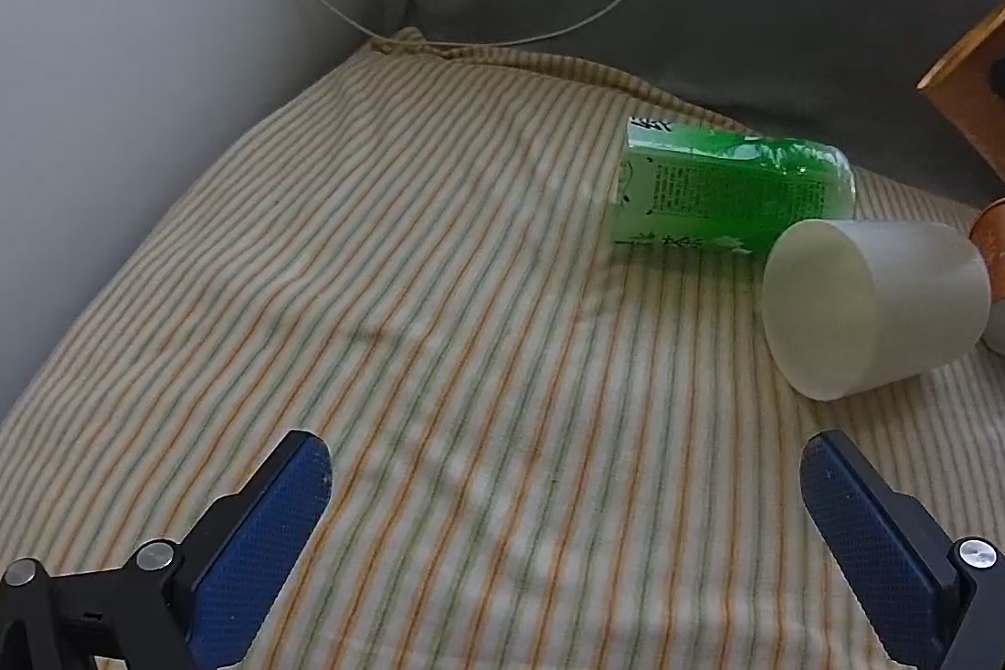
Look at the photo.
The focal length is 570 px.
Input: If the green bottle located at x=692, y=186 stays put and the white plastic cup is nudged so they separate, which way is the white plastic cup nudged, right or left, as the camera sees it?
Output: right
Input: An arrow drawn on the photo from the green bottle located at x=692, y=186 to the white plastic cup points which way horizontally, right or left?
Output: right
